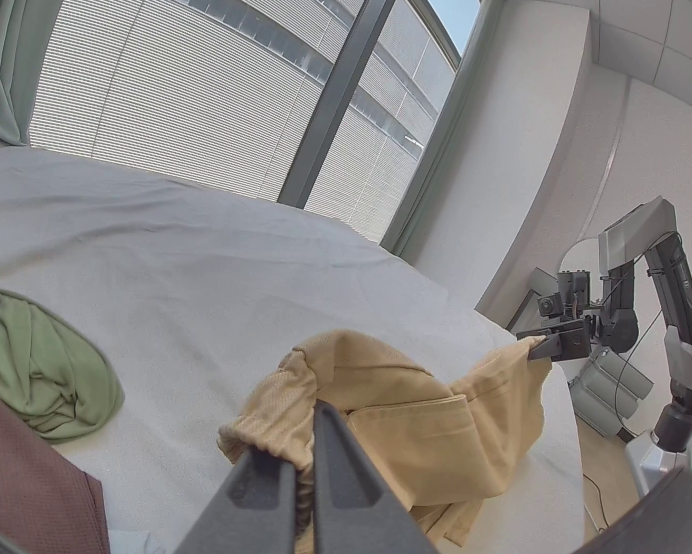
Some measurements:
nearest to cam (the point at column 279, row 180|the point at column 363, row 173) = The point at column 279, row 180
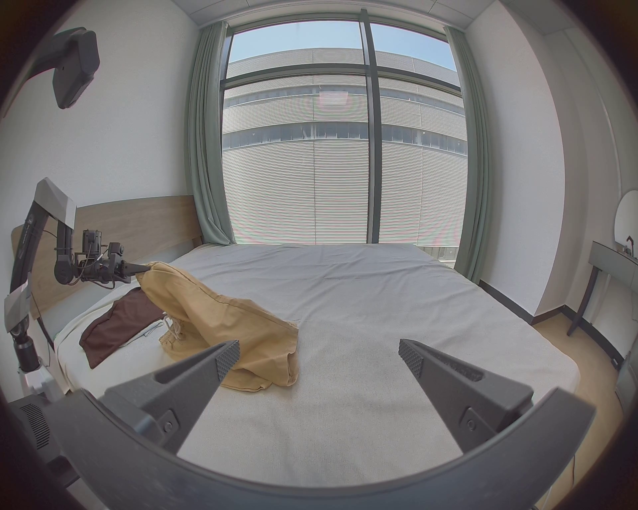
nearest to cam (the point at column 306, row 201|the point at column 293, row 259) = The point at column 293, row 259
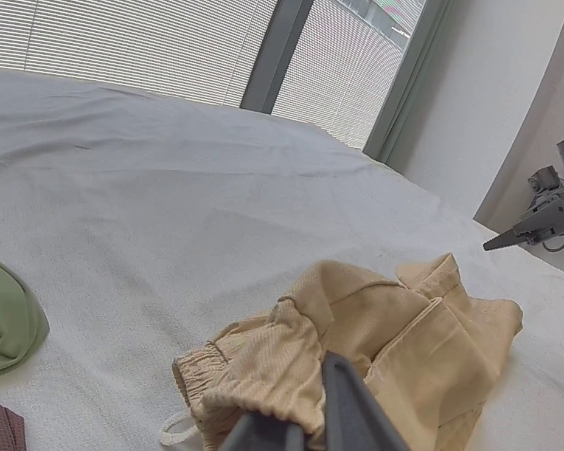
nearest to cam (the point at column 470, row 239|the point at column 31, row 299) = The point at column 31, row 299
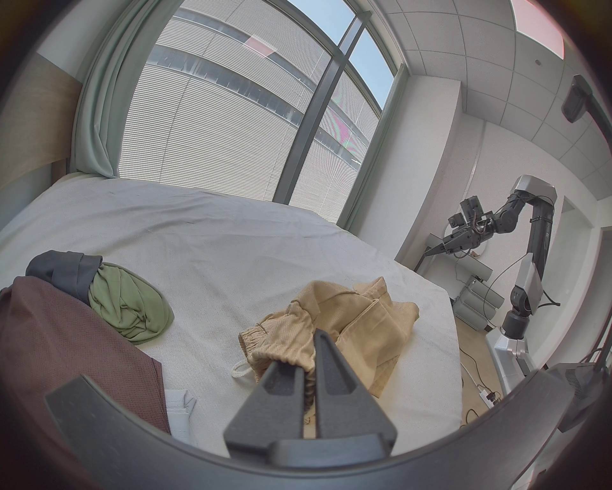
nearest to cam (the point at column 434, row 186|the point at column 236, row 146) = The point at column 236, row 146
